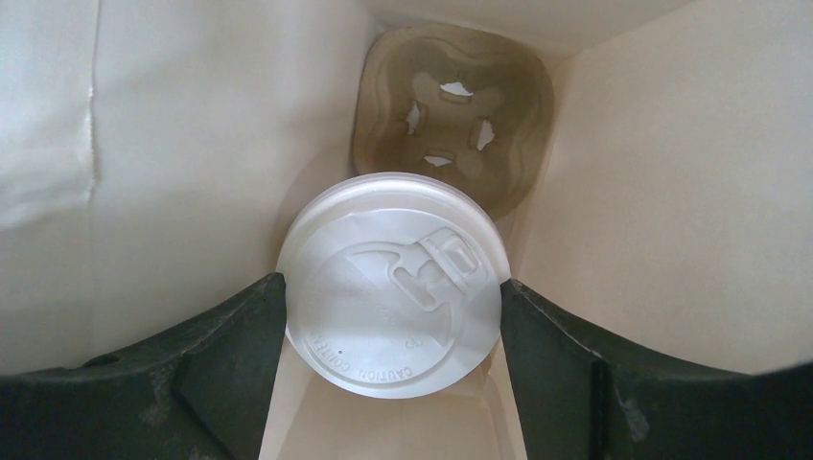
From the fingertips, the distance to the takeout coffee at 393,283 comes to 0.9 cm.
